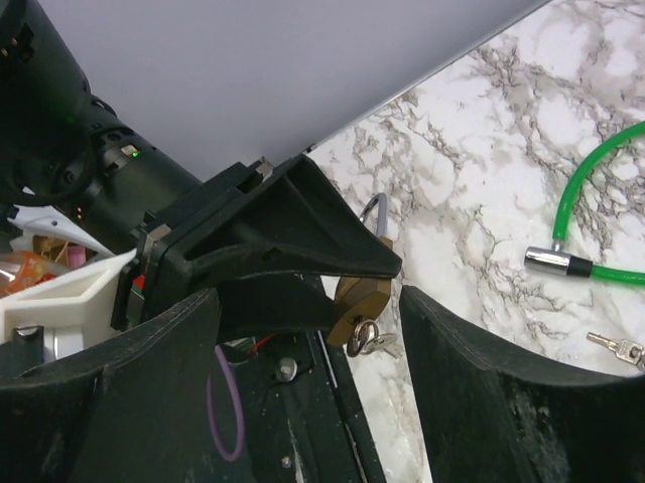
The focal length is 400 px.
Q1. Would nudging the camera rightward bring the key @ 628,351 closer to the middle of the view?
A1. Yes

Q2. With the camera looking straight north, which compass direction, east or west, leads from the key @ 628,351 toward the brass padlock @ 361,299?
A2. West

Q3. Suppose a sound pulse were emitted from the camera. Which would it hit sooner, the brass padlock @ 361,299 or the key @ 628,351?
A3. The brass padlock

